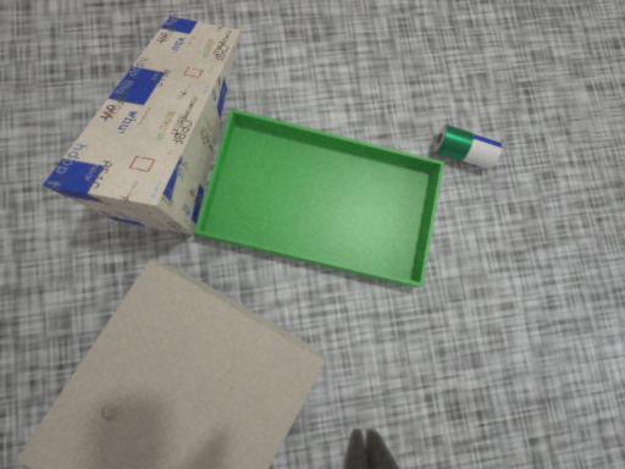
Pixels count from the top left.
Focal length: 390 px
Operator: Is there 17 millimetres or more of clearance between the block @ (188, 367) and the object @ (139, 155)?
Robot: yes
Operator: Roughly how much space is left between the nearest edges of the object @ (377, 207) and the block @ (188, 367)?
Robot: about 30 millimetres
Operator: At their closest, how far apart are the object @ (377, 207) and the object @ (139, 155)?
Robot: about 5 millimetres
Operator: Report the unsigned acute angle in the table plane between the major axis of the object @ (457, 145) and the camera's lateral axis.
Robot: about 17 degrees
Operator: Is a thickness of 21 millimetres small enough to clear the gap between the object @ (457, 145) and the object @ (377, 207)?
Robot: no
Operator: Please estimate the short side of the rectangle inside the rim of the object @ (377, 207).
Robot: about 102 millimetres
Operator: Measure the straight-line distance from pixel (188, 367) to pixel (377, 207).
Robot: about 197 millimetres
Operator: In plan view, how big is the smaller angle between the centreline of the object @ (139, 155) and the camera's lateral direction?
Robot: about 81 degrees
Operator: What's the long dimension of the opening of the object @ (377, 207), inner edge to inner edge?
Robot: about 180 millimetres
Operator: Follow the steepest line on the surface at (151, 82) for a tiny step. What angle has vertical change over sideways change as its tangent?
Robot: about 27 degrees
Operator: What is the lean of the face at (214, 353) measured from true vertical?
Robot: about 90 degrees
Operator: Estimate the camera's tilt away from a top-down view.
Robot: about 11 degrees
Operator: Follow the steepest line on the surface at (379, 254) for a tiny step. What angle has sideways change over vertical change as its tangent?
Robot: about 90 degrees
